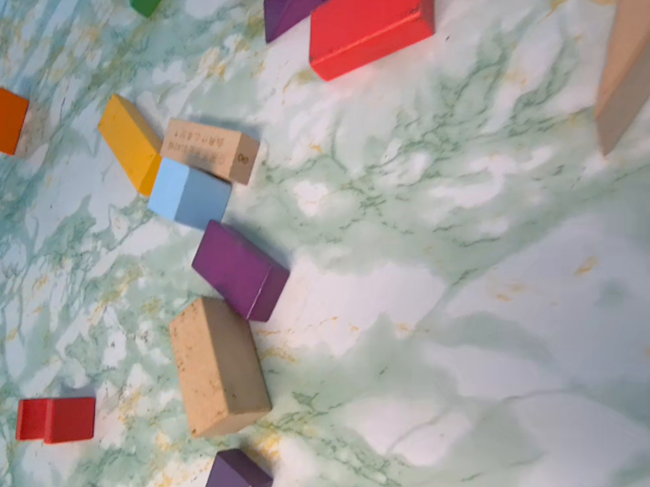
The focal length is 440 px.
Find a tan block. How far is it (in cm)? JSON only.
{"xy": [215, 354], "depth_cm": 20.9}
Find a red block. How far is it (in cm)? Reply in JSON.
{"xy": [379, 17], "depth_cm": 19.6}
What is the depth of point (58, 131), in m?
0.41
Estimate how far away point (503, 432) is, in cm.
15.9
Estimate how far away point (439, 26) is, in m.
0.20
